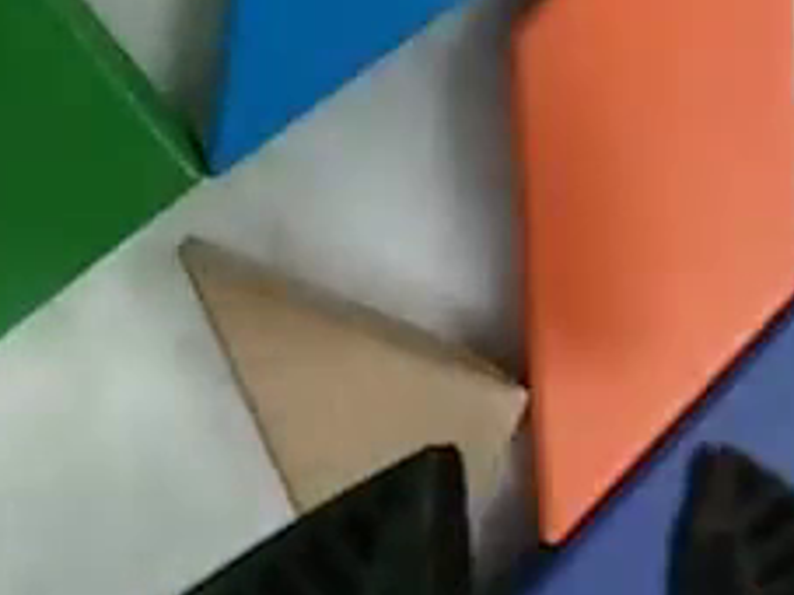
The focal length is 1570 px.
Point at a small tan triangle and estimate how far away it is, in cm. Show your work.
Location: (351, 386)
Opposite edges: (288, 493), (364, 308)
Size in the image = √((364 − 288)² + (493 − 308)²) = 200 px
Actual size ≈ 1.9 cm
Depth = focal length × actual size ÷ size in the image = 1570 × 1.9 ÷ 200 = 14.9 cm
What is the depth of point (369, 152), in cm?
14.9
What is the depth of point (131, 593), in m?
0.16
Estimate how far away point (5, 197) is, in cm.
13.8
